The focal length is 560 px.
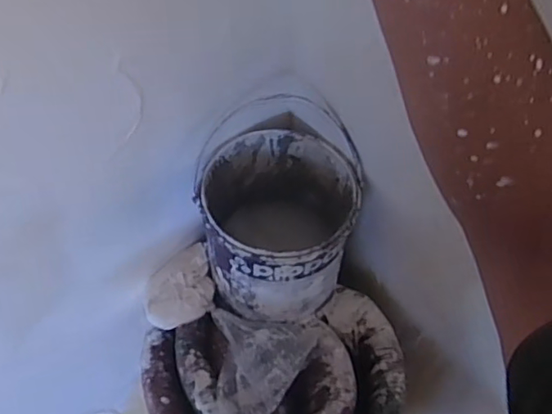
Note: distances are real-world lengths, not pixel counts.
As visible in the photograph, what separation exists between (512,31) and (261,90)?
40.3 cm

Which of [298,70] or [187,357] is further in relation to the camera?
[187,357]

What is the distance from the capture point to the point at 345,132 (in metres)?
0.637

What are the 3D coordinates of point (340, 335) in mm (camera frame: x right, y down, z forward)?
(87, 173, 758)

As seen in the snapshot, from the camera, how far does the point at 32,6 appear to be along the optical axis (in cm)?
42.4

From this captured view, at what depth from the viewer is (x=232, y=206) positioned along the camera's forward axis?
738mm

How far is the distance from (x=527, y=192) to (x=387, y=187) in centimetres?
34.7

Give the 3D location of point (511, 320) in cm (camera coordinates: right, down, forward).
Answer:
(13.0, 6.2, 30.7)

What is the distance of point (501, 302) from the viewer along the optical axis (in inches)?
12.55

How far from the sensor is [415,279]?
71.3cm

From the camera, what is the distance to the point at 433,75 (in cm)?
26.6

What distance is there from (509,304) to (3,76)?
396 millimetres

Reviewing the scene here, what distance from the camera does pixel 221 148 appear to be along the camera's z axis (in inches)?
26.06

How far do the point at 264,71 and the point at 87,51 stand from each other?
0.210m

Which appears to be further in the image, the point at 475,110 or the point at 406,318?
the point at 406,318

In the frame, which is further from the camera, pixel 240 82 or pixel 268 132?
pixel 268 132

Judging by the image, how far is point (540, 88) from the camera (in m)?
0.267

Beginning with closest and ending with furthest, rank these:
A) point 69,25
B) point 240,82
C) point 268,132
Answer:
point 69,25
point 240,82
point 268,132

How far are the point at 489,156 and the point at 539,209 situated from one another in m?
0.041

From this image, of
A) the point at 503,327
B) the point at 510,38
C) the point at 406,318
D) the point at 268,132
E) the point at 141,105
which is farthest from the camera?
the point at 406,318

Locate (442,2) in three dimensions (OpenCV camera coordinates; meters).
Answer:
(0.072, -0.088, 0.243)

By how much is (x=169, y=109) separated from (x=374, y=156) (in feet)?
0.752

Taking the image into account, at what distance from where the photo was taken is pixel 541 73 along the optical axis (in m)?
0.265
